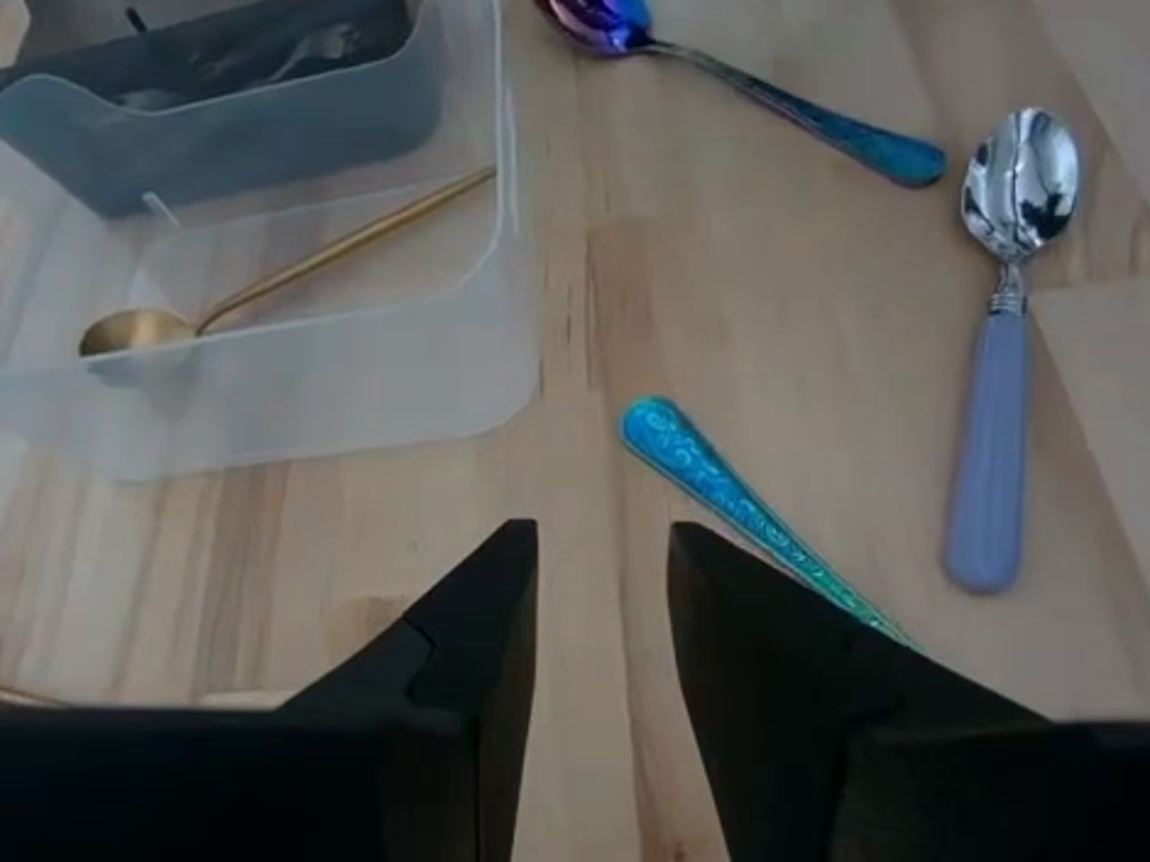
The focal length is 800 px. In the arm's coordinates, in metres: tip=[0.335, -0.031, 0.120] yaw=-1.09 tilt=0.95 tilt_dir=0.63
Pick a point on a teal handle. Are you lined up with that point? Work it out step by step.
Teal handle: pixel (749, 500)
Spot straight below the gripper: (681, 752)
Error right in the picture ≈ 0.028 m
Error up in the picture ≈ 0.068 m
Picture right, in the arm's axes = (cos(yaw), sin(yaw)) = (cos(-1.09), sin(-1.09)) = (0.462, -0.887)
Picture up, in the arm's axes = (-sin(yaw), cos(yaw)) = (0.887, 0.462)
Move = error right * picture right + error up * picture up = 0.028 * (0.462, -0.887) + 0.068 * (0.887, 0.462) = (0.073, 0.007) m
Target = tip + move = (0.335, -0.031) + (0.073, 0.007) = (0.408, -0.024) m
Length of the move = sqrt(0.073^2 + 0.007^2) = 0.073 m
Lined up (within 0.02 m)? 0.073 >= 0.02, so no
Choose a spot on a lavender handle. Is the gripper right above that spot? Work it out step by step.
Lavender handle: pixel (999, 348)
Spot straight below the gripper: (681, 752)
Error right in the picture ≈ 0.108 m
Error up in the picture ≈ 0.108 m
Picture right, in the arm's axes = (cos(yaw), sin(yaw)) = (cos(-1.09), sin(-1.09)) = (0.462, -0.887)
Picture up, in the arm's axes = (-sin(yaw), cos(yaw)) = (0.887, 0.462)
Move = error right * picture right + error up * picture up = 0.108 * (0.462, -0.887) + 0.108 * (0.887, 0.462) = (0.146, -0.046) m
Target = tip + move = (0.335, -0.031) + (0.146, -0.046) = (0.481, -0.077) m
Length of the move = sqrt(0.146^2 + (-0.046)^2) = 0.153 m
Lined up (within 0.02 m)? 0.153 >= 0.02, so no
